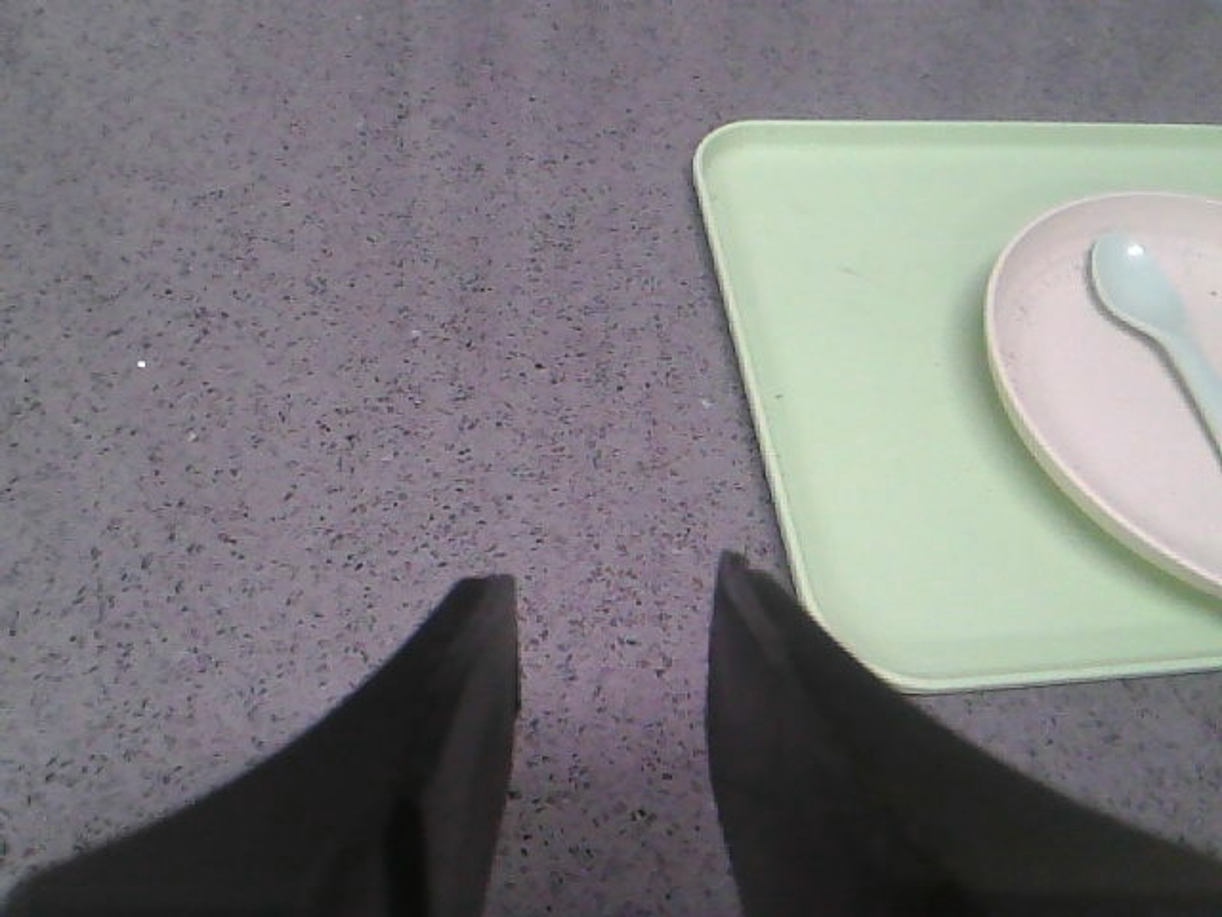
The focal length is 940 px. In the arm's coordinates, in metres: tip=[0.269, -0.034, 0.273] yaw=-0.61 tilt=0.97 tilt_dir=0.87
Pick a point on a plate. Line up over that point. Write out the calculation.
Plate: pixel (1096, 402)
Spot straight below the gripper: (511, 892)
Error right in the image: about 0.209 m
Error up in the image: about 0.173 m
Image right, in the arm's axes = (cos(yaw), sin(yaw)) = (cos(-0.61), sin(-0.61)) = (0.820, -0.573)
Image up, in the arm's axes = (-sin(yaw), cos(yaw)) = (0.573, 0.820)
Move = error right * image right + error up * image up = 0.209 * (0.820, -0.573) + 0.173 * (0.573, 0.820) = (0.271, 0.022) m
New position = tip + move = (0.269, -0.034) + (0.271, 0.022) = (0.540, -0.012) m
Distance to move = sqrt(0.271^2 + 0.022^2) = 0.272 m
Already lined up (within 0.02 m)? 0.272 >= 0.02, so no
